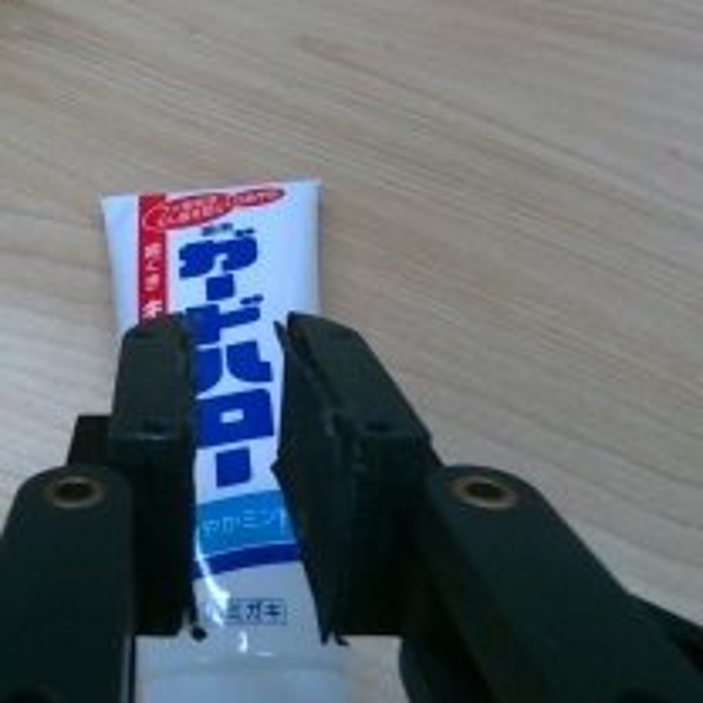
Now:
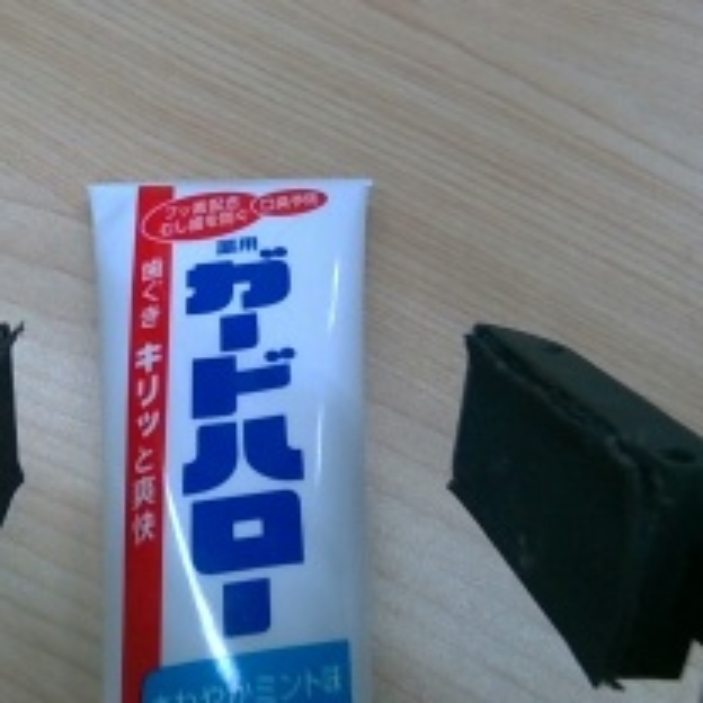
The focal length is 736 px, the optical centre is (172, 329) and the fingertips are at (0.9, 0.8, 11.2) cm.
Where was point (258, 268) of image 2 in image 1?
[233, 244]
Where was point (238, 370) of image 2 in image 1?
[220, 312]
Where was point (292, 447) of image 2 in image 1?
[262, 361]
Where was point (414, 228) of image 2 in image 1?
[359, 216]
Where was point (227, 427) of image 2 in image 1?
[213, 351]
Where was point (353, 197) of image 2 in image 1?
[306, 191]
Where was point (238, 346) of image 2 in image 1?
[219, 297]
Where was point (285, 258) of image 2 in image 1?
[253, 235]
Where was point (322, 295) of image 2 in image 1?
[282, 258]
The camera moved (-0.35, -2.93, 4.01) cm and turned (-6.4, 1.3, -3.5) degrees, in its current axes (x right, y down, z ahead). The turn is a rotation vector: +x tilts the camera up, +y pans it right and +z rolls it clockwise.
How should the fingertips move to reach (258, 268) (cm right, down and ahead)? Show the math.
Match in image 1: (233, 244)
Lens distortion: small
Without the rotation = (233, 244) rotated by (6.4, -1.3, 3.5) degrees = (225, 163)
Disparity in y = 163 - 268 = -105 px
Pixels from centre = 163 - 329 = -166 px
Depth = (focal length * move down - pixels from centre * move ahead) / disparity = (736 * (-2.93) - (-166) * 4.01) / (-105) = (-2156.48 - (-665.66)) / (-105) = -1490.82 / (-105) = 14.2 cm
Right of the camera = (x - centre x) * depth / focal length = (258 - 172) * 14.2 / 736 = 1.7 cm
Down from the camera = (y - centre y) * depth / focal length = (268 - 329) * 14.2 / 736 = -1.2 cm
Offset = (right, down, depth) - fingertips = (1.7, -1.2, 14.2) - (0.9, 0.8, 11.2) = (0.8, -2.0, 3.0) cm
Between the fingers? no
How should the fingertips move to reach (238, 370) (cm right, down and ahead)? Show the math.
Match in image 1: (220, 312)
Lens distortion: small
Without the rotation = (220, 312) rotated by (6.4, -1.3, 3.5) degrees = (207, 232)
Disparity in y = 232 - 370 = -138 px
Pixels from centre = 232 - 329 = -97 px
Depth = (focal length * move down - pixels from centre * move ahead) / disparity = (736 * (-2.93) - (-97) * 4.01) / (-138) = (-2156.48 - (-388.97)) / (-138) = -1767.51 / (-138) = 12.8 cm
Right of the camera = (x - centre x) * depth / focal length = (238 - 172) * 12.8 / 736 = 1.1 cm
Down from the camera = (y - centre y) * depth / focal length = (370 - 329) * 12.8 / 736 = 0.7 cm
Offset = (right, down, depth) - fingertips = (1.1, 0.7, 12.8) - (0.9, 0.8, 11.2) = (0.2, -0.1, 1.6) cm
Between the fingers? no
